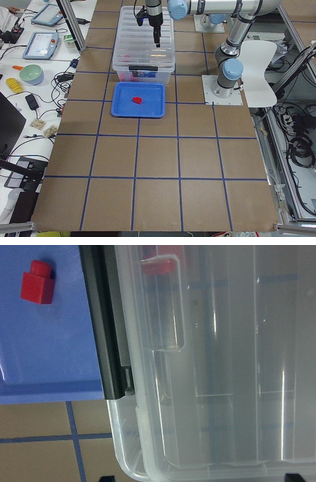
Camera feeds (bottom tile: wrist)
what sideways move puts the gripper in line with the red block @ x=37, y=287 (centimetres)? Tell me briefly.
Answer: Estimate: 20.9 cm left.
From the fingertips, how far forward (along the gripper axis) is the red block @ x=37, y=287 (centimetres)? Tell me briefly.
Answer: Still 24.2 cm.
